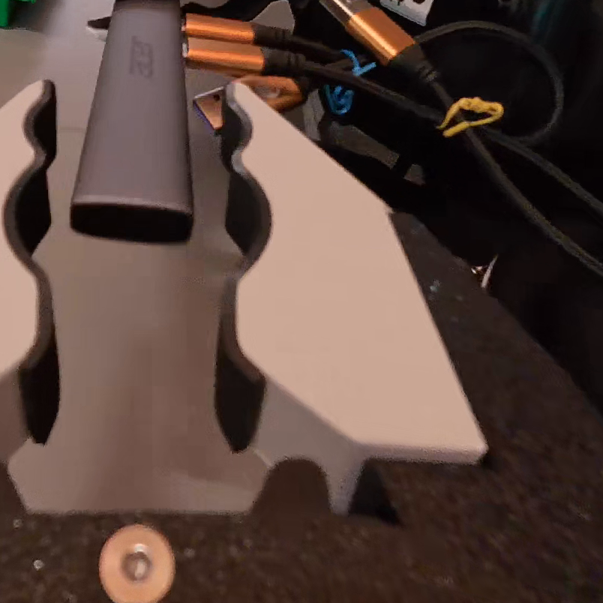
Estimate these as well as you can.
Between the dark hub at <135, 118> and the surface at <569, 457>, the one closer to the camera is the surface at <569, 457>.
The surface at <123, 422> has a depth from the camera of 240 mm.
The surface at <472, 563> has a depth from the camera of 67 mm.
A straight line from the surface at <248, 456> to the dark hub at <135, 118> would be 163 mm long.
